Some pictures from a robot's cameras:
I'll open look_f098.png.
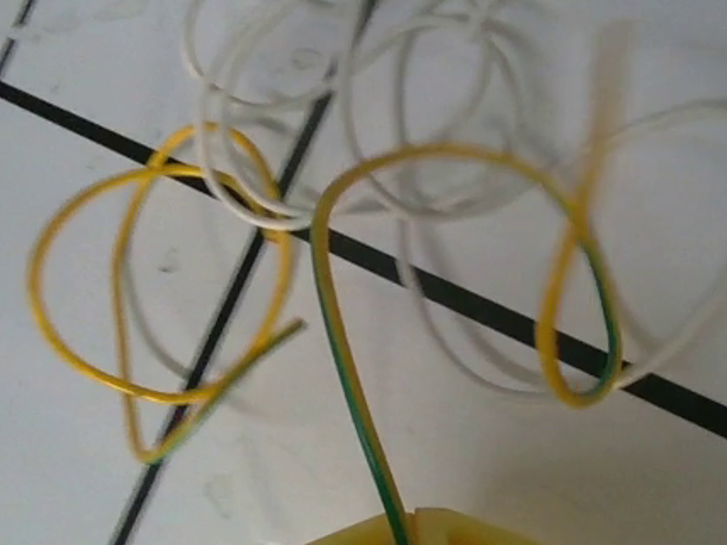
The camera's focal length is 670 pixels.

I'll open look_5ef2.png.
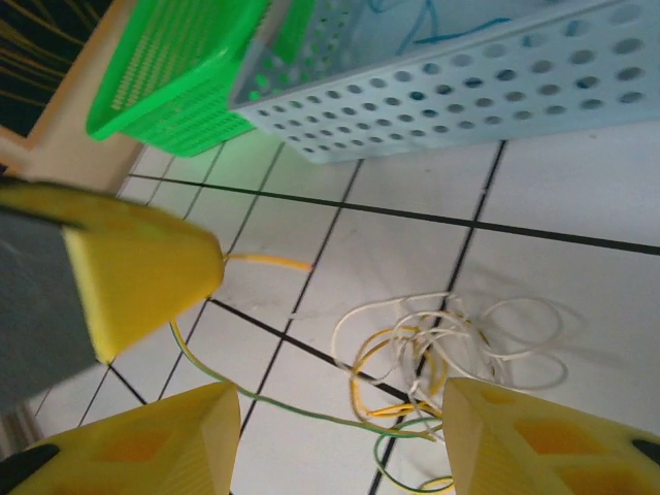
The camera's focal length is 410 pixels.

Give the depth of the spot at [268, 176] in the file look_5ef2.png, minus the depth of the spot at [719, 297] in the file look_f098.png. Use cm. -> 27.1 centimetres
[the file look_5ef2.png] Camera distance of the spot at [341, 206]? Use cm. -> roughly 29.1 centimetres
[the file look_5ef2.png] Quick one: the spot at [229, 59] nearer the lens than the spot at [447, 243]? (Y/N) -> N
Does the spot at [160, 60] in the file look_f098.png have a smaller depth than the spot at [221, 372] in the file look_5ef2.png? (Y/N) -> Y
